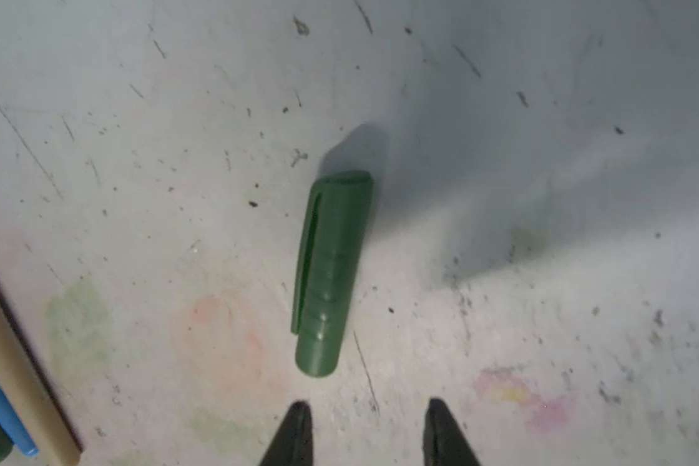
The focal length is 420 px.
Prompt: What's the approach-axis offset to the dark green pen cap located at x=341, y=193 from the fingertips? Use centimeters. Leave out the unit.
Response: 3.2

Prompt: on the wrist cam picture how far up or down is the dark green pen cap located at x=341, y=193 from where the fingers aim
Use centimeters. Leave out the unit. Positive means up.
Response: 3.7

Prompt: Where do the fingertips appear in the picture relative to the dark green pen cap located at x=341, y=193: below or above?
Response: below

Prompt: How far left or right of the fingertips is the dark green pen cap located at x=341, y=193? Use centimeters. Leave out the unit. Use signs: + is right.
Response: -0.5

